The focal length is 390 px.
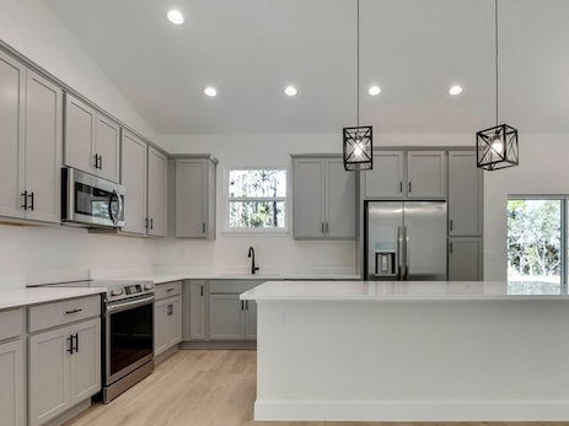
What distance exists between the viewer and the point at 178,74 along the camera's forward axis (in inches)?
178

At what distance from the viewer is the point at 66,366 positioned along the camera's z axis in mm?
2637

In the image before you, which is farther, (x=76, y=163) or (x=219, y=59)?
(x=219, y=59)

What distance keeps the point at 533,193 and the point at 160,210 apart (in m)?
4.96

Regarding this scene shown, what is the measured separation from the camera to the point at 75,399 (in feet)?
8.86

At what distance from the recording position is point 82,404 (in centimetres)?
288

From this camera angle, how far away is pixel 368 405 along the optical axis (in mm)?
2699

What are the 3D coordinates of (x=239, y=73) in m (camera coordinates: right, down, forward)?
(-0.50, -1.56, 4.49)

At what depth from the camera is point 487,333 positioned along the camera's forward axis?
273 centimetres

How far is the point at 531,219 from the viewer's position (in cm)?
540

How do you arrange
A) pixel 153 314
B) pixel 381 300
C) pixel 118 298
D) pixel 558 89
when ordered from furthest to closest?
pixel 558 89 → pixel 153 314 → pixel 118 298 → pixel 381 300

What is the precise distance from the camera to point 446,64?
14.1 ft

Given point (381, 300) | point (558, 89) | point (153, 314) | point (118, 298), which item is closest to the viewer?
point (381, 300)

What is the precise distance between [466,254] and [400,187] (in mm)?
1140

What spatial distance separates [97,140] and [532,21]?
13.9ft

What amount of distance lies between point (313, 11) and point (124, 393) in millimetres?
3790

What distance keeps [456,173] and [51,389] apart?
4.56 meters

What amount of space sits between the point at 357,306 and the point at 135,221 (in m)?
2.71

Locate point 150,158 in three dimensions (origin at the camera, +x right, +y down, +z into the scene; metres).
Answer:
(-1.58, -0.63, 4.73)

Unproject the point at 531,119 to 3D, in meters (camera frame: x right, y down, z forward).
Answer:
(3.20, -1.20, 5.06)

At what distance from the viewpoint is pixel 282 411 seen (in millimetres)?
2709

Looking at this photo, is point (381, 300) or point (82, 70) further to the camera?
point (82, 70)
